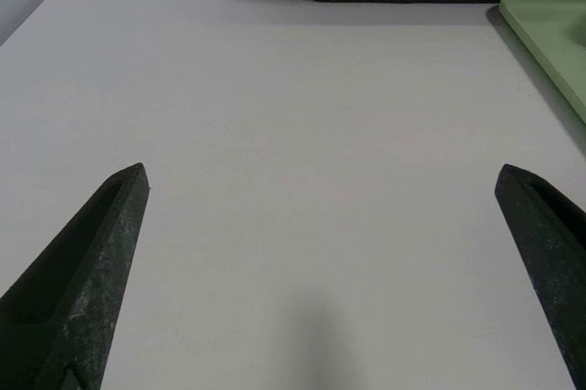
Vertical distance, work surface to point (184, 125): 0 millimetres
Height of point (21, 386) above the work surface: 122 millimetres
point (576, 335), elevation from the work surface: 101 millimetres
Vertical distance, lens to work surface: 186 millimetres
